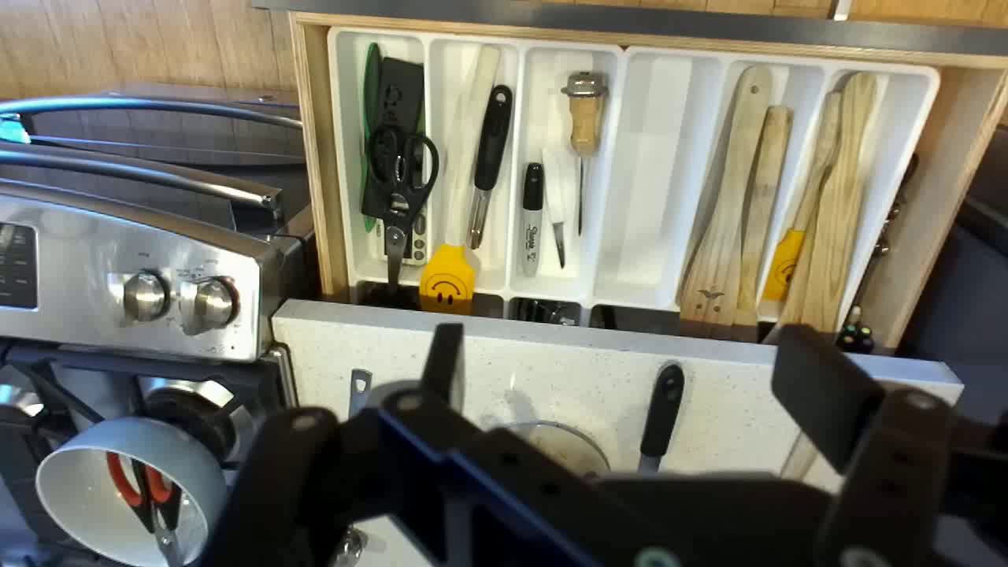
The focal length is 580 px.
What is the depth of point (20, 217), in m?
0.566
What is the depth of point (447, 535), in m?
0.100
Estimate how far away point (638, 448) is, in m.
0.618
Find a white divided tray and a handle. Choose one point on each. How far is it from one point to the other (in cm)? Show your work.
White divided tray: at (652, 183), depth ≈ 64.1 cm
Handle: at (498, 107), depth ≈ 59.9 cm
Gap across the image ≈ 18.4 cm
Depth gap = 64.1 − 59.9 = 4.2 cm
Distance = √(gap across the image² + depth gap²) = √(18.4² + 4.2²) = 18.9 cm
